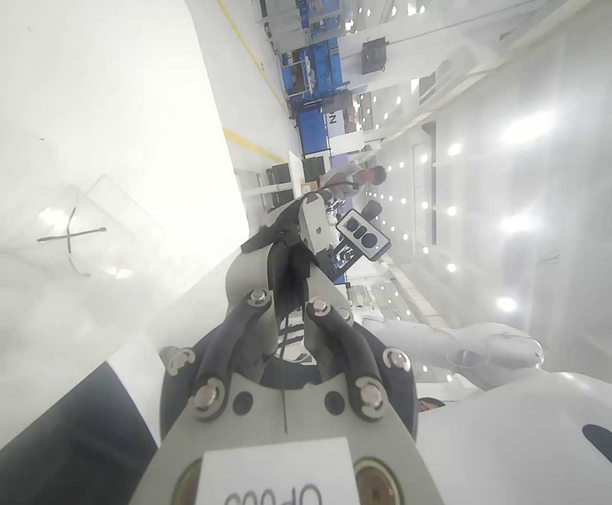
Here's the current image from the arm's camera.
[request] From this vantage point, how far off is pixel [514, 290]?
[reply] Roughly 3.97 m
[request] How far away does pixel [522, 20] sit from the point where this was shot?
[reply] Roughly 3.73 m
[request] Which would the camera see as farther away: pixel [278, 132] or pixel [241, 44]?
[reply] Pixel [278, 132]
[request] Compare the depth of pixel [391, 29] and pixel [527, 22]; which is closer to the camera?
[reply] Pixel [527, 22]
